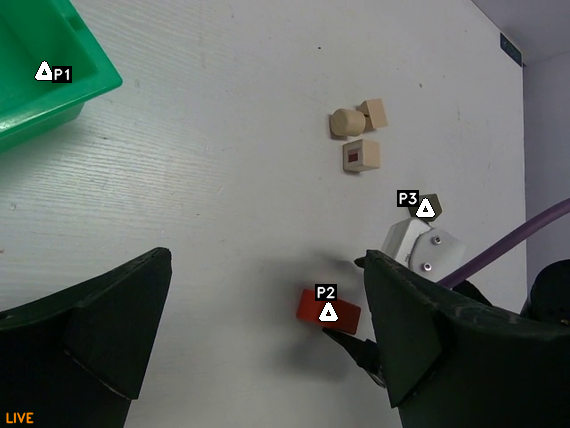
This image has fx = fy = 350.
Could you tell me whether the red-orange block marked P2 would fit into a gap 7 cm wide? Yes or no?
yes
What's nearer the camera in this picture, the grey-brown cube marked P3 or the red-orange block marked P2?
When the grey-brown cube marked P3 and the red-orange block marked P2 are compared by distance to the camera, the closer is the red-orange block.
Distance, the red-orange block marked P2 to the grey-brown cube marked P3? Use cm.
As the crow flies, the red-orange block marked P2 to the grey-brown cube marked P3 is 21 cm.
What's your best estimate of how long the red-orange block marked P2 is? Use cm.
The longest visible dimension of the red-orange block marked P2 is 6 cm.
